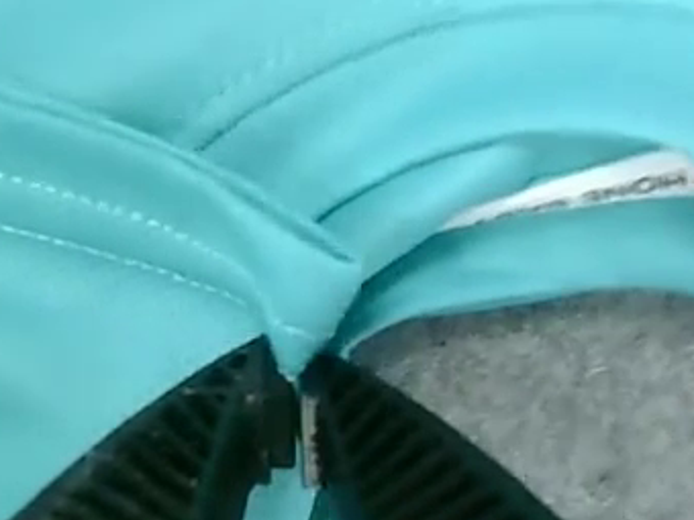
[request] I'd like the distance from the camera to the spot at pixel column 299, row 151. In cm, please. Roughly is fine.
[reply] Roughly 13 cm.
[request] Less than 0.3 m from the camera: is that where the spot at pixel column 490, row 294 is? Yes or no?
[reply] yes
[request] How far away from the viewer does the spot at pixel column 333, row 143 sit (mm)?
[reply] It's 132 mm away.
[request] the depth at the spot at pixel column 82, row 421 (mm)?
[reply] That's 149 mm.
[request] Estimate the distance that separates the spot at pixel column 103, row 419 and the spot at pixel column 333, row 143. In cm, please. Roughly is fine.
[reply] Estimated: 6 cm.
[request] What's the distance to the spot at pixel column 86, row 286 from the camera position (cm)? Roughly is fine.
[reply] I'd say 14 cm.
